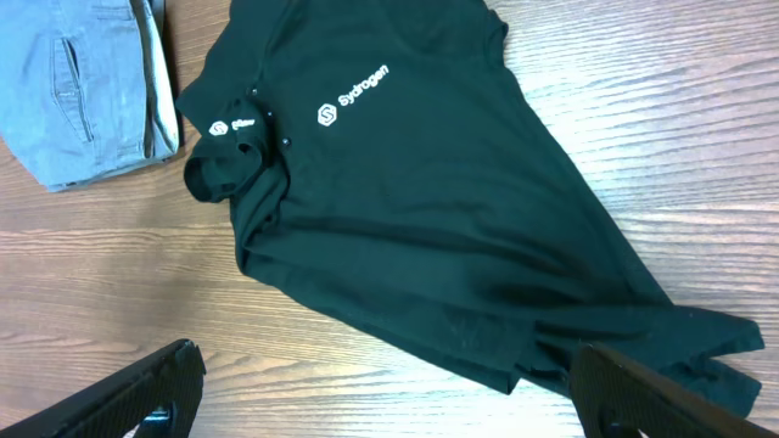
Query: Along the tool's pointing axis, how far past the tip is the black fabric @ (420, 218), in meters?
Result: 0.297 meters
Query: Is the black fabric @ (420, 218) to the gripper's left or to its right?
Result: Right
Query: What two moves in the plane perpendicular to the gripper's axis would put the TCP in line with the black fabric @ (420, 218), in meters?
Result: Right: 0.033 meters, then down: 0.098 meters
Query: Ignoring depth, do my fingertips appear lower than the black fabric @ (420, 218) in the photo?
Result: Yes
